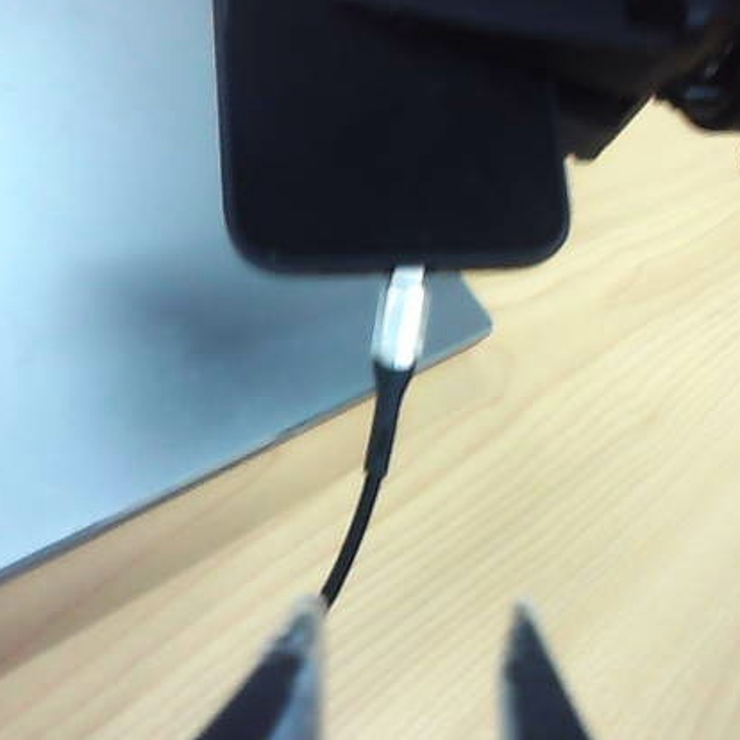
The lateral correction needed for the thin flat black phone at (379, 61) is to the left.
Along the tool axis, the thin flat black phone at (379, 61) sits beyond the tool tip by 12.9 centimetres.
